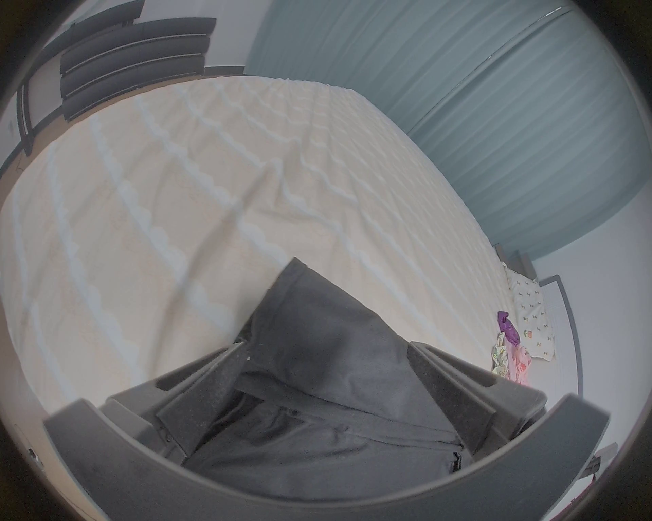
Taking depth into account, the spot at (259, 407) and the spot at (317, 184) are 26.8 cm apart.
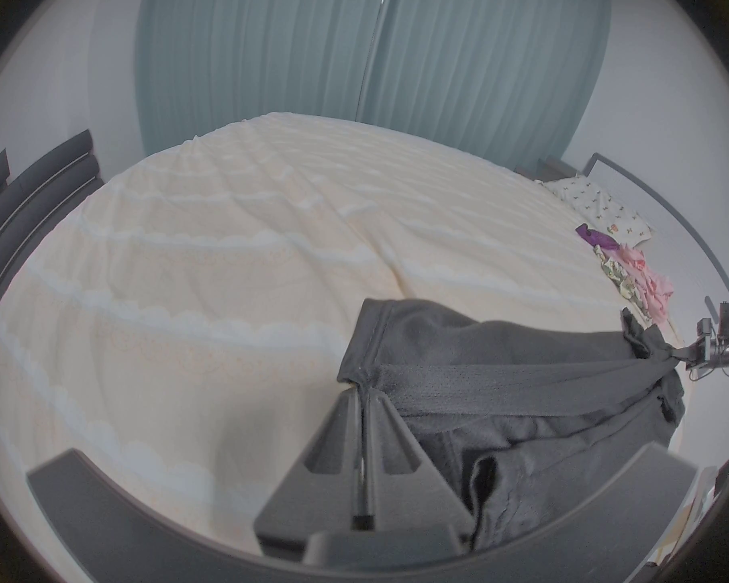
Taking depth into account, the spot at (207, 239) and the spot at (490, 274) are 26.5 cm apart.
